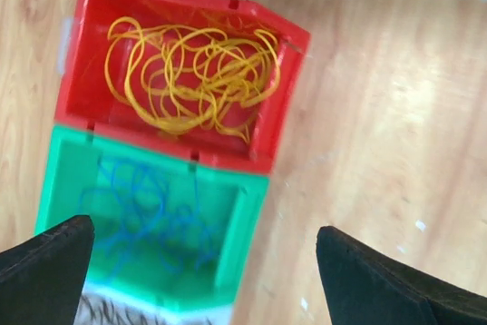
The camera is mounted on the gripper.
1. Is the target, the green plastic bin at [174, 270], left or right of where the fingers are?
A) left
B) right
A)
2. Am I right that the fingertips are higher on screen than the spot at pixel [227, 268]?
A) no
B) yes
B)
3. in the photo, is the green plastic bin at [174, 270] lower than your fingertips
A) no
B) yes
B)
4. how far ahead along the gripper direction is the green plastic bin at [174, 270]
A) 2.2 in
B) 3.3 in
B)
